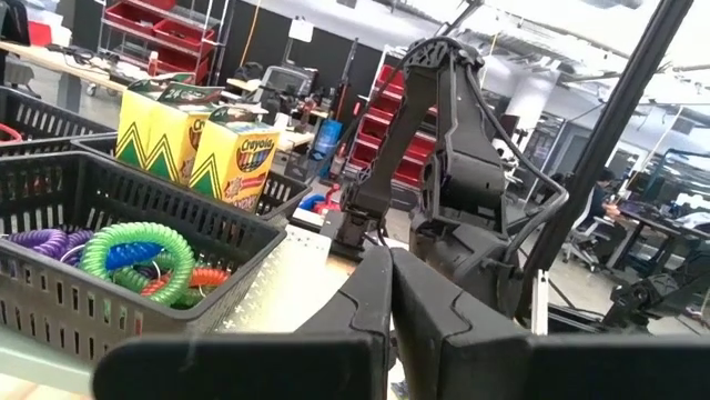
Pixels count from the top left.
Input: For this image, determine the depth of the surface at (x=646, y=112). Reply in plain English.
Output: Its depth is about 416 cm.
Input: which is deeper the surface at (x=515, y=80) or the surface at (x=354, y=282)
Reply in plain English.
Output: The surface at (x=515, y=80).
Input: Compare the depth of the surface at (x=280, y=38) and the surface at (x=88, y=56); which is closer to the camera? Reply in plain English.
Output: The surface at (x=88, y=56), it seems.
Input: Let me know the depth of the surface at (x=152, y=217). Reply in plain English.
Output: The surface at (x=152, y=217) sits about 24 cm away.
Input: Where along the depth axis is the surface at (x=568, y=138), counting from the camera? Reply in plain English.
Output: The depth is 420 cm.
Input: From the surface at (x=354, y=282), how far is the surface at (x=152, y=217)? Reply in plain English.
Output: It's about 21 cm.
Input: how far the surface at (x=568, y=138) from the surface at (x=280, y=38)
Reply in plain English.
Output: Roughly 359 cm.
